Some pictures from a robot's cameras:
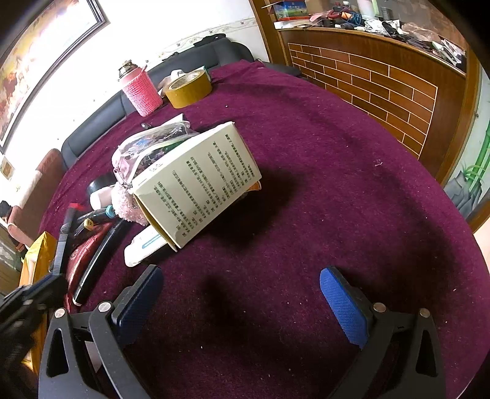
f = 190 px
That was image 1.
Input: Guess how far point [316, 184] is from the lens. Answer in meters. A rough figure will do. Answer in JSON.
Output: {"value_m": 0.15}
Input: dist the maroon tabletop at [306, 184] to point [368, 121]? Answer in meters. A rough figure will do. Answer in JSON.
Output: {"value_m": 0.13}
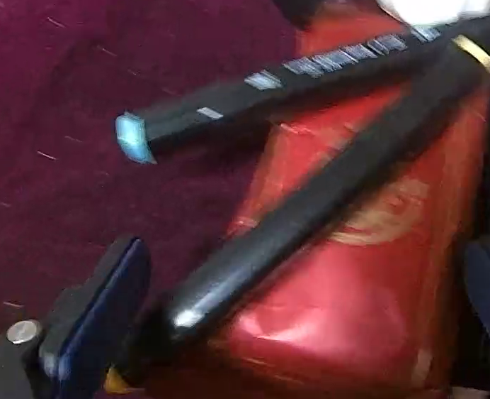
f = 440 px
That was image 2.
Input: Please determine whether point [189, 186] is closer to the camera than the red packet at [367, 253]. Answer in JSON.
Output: {"value": false}
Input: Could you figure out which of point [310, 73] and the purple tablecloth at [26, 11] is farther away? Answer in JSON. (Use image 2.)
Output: {"value": "purple tablecloth at [26, 11]"}
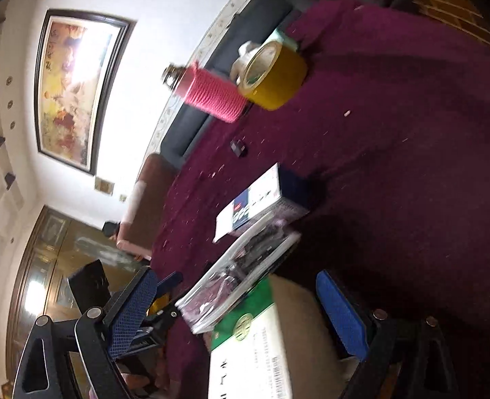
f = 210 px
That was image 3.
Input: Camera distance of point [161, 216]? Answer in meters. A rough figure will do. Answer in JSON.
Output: {"value_m": 0.80}
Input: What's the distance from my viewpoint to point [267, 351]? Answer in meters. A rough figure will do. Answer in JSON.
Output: {"value_m": 0.08}
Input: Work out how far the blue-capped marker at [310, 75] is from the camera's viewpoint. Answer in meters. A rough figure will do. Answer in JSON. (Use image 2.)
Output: {"value_m": 0.13}
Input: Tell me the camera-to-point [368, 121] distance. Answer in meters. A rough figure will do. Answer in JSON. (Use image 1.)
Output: {"value_m": 0.17}
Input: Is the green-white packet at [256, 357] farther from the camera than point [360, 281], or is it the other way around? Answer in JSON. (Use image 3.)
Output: {"value": "point [360, 281]"}
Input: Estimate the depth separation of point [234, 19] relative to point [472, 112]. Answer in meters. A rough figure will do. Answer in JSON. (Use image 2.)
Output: {"value_m": 0.07}
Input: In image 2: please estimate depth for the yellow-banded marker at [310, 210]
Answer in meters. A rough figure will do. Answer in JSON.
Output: {"value_m": 0.11}
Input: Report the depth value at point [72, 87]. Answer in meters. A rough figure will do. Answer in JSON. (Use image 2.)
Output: {"value_m": 0.20}
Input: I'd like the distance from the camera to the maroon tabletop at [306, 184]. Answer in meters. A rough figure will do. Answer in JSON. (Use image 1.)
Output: {"value_m": 0.15}
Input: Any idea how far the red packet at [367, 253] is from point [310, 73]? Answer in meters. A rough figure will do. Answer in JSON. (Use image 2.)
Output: {"value_m": 0.06}
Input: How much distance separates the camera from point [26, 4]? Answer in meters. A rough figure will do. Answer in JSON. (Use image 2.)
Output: {"value_m": 0.24}
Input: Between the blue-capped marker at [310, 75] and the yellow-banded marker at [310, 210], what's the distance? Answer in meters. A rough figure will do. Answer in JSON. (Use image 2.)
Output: {"value_m": 0.04}
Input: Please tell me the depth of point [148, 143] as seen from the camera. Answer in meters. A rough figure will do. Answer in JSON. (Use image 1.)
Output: {"value_m": 0.15}
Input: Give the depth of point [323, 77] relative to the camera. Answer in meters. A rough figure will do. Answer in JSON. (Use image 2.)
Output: {"value_m": 0.13}
